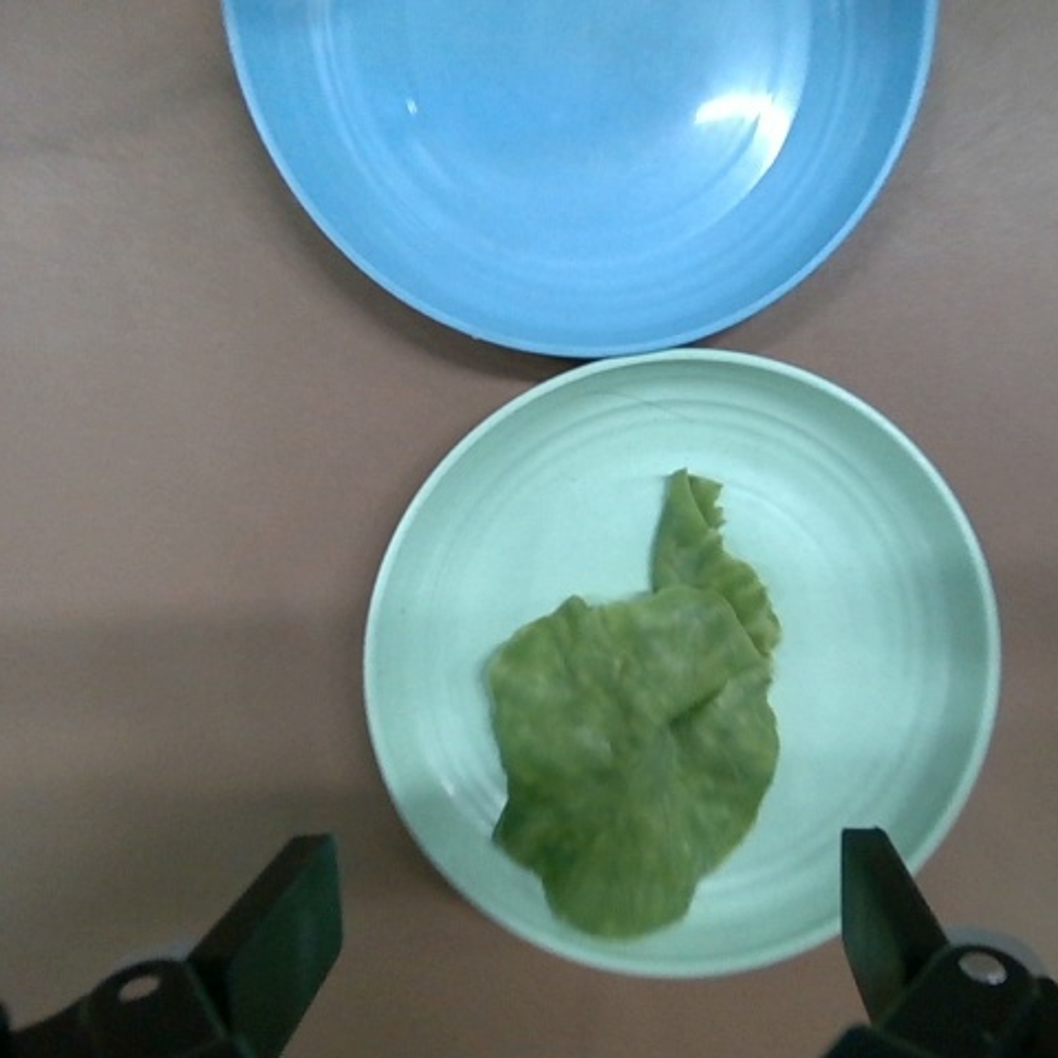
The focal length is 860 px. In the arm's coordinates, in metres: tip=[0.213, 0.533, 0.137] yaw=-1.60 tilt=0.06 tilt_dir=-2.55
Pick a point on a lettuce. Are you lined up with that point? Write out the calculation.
Lettuce: pixel (640, 739)
Spot straight below the gripper: (599, 669)
Gap right in the image ≈ 0.013 m
Gap up in the image ≈ -0.022 m
Image right, in the arm's axes = (cos(yaw), sin(yaw)) = (cos(-1.60), sin(-1.60)) = (-0.029, -1.000)
Image up, in the arm's axes = (-sin(yaw), cos(yaw)) = (1.000, -0.029)
Move = gap right × image right + gap up × image up = 0.013 × (-0.029, -1.000) + (-0.022) × (1.000, -0.029) = (-0.022, -0.012) m
Goal = tip + move = (0.213, 0.533) + (-0.022, -0.012) = (0.191, 0.521) m
Distance to move = √((-0.022)² + (-0.012)²) = 0.025 m
Lined up (within 0.02 m)? 0.025 ≥ 0.02, so no
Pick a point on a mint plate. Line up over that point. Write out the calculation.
Mint plate: pixel (889, 574)
Spot straight below the gripper: (599, 669)
Gap right in the image ≈ 0.094 m
Gap up in the image ≈ 0.026 m
Image right, in the arm's axes = (cos(yaw), sin(yaw)) = (cos(-1.60), sin(-1.60)) = (-0.029, -1.000)
Image up, in the arm's axes = (-sin(yaw), cos(yaw)) = (1.000, -0.029)
Move = gap right × image right + gap up × image up = 0.094 × (-0.029, -1.000) + 0.026 × (1.000, -0.029) = (0.023, -0.095) m
Goal = tip + move = (0.213, 0.533) + (0.023, -0.095) = (0.236, 0.438) m
Distance to move = √(0.023² + (-0.095)²) = 0.098 m
Already lined up (within 0.02 m)? 0.098 ≥ 0.02, so no
